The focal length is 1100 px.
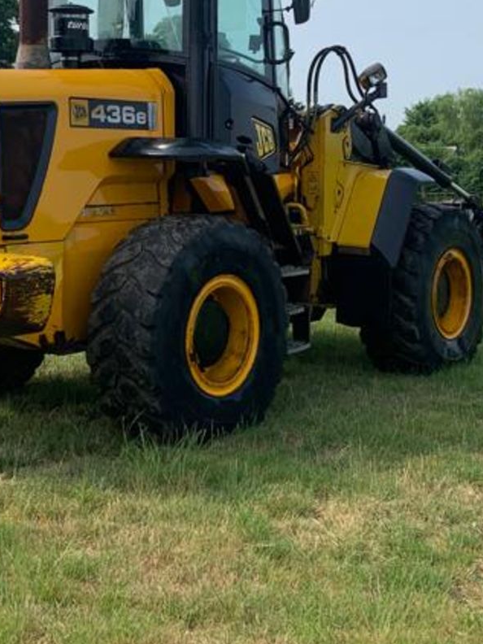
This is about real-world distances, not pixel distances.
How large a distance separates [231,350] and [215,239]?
73 centimetres

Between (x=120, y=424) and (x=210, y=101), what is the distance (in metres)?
2.05

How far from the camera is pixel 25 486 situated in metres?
5.13

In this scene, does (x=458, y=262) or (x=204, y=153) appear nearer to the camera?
(x=204, y=153)

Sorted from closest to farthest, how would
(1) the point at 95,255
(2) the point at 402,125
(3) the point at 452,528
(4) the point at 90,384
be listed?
1. (3) the point at 452,528
2. (1) the point at 95,255
3. (4) the point at 90,384
4. (2) the point at 402,125

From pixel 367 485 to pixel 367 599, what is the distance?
4.48ft

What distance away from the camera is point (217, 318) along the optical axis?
19.8 ft

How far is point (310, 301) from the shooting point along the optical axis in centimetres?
784

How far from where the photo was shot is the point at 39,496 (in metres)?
4.96

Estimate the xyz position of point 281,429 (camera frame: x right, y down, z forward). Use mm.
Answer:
(220, 585, 6244)

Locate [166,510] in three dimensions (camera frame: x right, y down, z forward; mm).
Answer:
(-318, 778, 4744)

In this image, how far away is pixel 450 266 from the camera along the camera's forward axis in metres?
8.64

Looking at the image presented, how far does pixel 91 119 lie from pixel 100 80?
26cm

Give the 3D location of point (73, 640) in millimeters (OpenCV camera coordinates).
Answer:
(-512, 956, 3479)

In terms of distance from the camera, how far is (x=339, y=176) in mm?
7834

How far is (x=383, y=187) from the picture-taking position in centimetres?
790

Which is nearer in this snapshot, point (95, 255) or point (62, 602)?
point (62, 602)

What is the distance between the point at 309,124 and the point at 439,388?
2.01 m

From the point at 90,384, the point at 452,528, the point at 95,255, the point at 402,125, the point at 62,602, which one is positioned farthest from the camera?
the point at 402,125

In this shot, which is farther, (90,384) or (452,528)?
(90,384)

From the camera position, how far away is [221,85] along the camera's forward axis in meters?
6.70

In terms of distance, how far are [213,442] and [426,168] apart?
4.18 m

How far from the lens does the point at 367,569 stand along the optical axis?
162 inches
